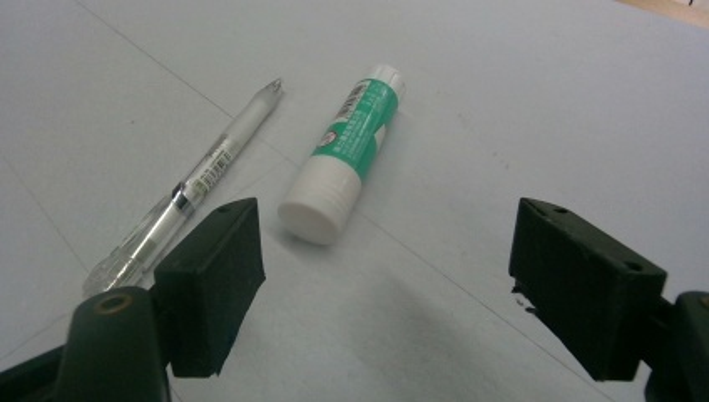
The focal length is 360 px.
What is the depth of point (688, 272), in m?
0.149
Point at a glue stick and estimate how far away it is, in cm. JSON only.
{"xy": [321, 196], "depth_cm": 13.4}
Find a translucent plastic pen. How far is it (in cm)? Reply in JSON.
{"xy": [119, 272], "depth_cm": 13.8}
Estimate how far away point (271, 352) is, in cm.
12.4
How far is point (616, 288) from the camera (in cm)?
6.5
